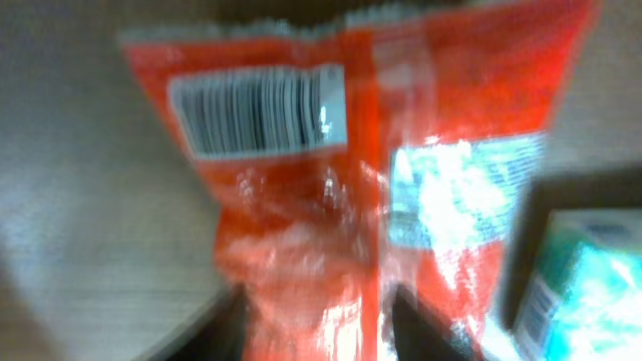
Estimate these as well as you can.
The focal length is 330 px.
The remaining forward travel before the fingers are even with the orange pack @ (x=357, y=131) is 0.02 meters.
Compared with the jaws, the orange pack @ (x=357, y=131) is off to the right.
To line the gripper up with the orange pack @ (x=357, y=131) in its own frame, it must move 0.04 meters up.
